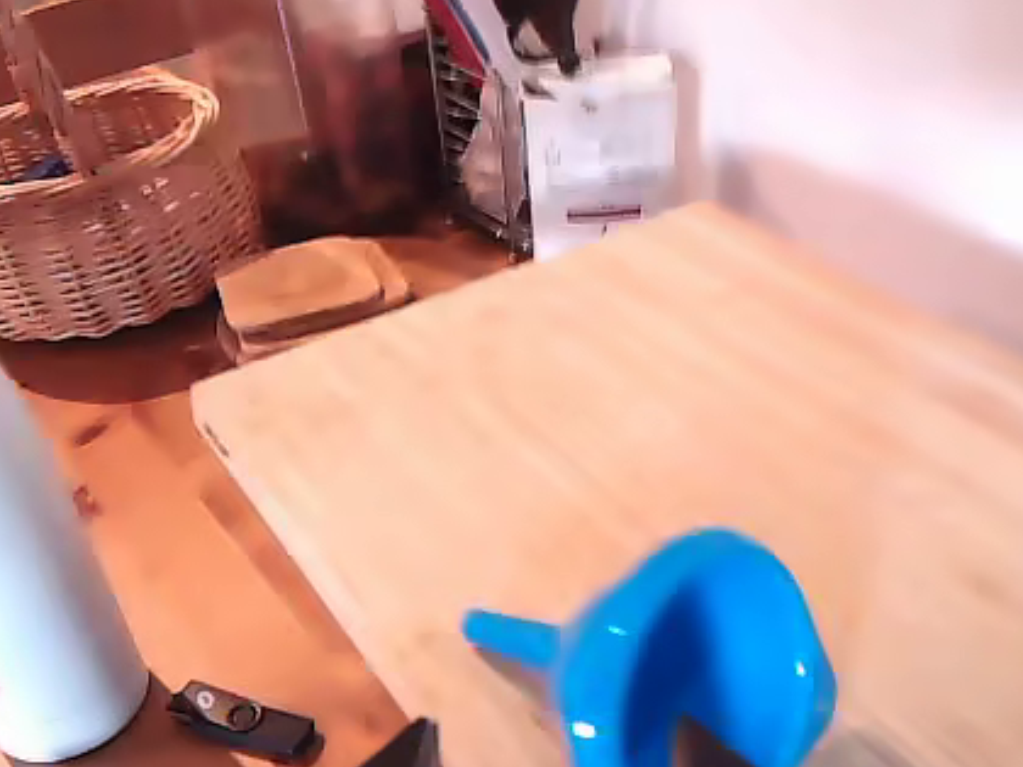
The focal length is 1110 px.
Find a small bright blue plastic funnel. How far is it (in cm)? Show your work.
Position in the image: (702, 636)
Edge pixels: (571, 738), (796, 584)
Size in pixels = √((796 - 571)² + (738 - 584)²) = 273 px
Physical size ≈ 7.0 cm
Distance from the camera = focal length × physical size / size in pixels = 1110 × 7.0 / 273 = 28.5 cm
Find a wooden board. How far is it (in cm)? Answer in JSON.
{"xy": [498, 444], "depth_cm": 42.3}
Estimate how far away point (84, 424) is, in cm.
69.7
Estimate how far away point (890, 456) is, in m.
0.405
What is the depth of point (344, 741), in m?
0.494
